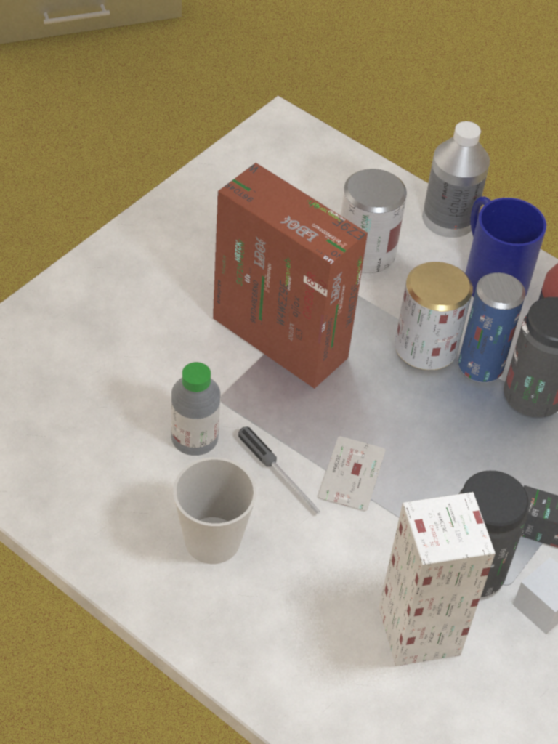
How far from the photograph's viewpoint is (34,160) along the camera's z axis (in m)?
3.149

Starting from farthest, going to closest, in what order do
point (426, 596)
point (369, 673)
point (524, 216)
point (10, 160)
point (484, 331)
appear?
point (10, 160) > point (524, 216) > point (484, 331) > point (369, 673) > point (426, 596)

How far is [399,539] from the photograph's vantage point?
1.313 meters

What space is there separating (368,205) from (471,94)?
6.055 ft

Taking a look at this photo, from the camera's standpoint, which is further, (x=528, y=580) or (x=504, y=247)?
(x=504, y=247)

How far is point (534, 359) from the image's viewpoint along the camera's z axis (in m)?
1.520

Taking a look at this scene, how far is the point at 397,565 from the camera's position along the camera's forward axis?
1331 mm

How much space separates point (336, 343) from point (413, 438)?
136 mm

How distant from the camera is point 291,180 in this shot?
1.819 metres

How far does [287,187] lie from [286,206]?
3.0 cm

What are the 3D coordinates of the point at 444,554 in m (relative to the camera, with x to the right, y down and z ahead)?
(0.146, 0.160, 1.252)

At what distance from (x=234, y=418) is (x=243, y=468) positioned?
15.9 centimetres

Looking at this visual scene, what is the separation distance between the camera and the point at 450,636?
136.4 cm

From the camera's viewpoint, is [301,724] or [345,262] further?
[345,262]

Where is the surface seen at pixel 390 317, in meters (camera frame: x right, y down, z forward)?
(0.132, -0.065, 1.677)

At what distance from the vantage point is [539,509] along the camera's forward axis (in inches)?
57.63

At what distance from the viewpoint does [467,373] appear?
1616 millimetres
